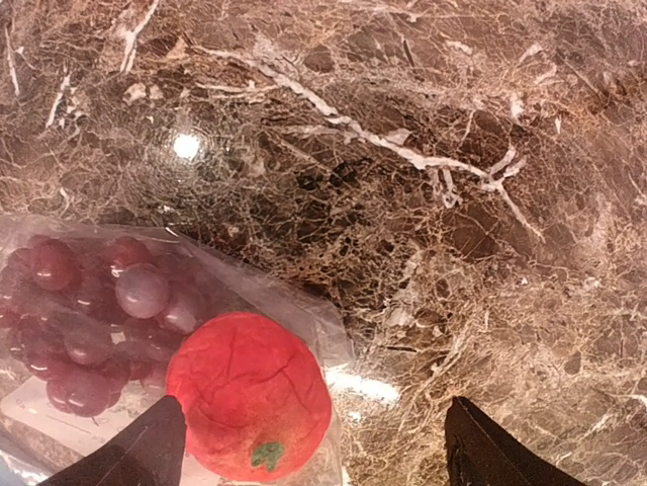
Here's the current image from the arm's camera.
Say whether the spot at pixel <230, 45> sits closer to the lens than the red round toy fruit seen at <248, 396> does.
no
